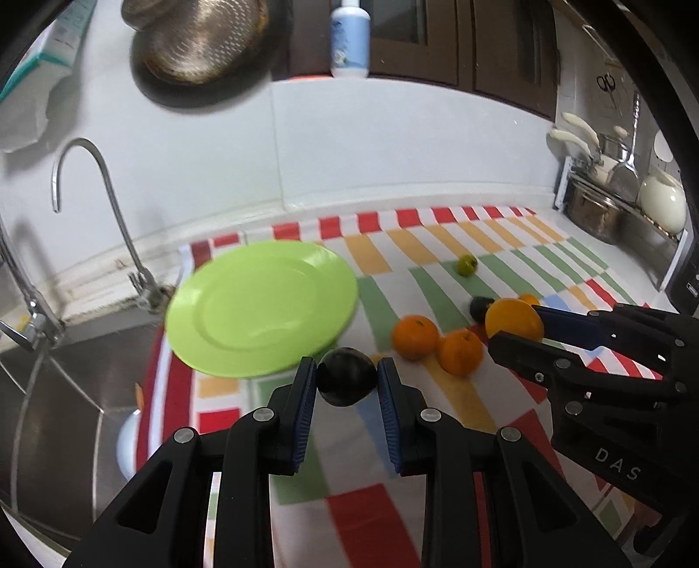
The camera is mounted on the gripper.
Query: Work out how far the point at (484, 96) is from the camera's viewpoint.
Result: 40.8 centimetres.
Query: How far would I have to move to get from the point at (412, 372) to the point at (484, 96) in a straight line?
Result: 59.2 centimetres.
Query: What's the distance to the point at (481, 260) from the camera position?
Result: 35.4 centimetres.
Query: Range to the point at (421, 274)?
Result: 33.1 centimetres.
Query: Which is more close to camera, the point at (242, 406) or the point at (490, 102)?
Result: The point at (242, 406).
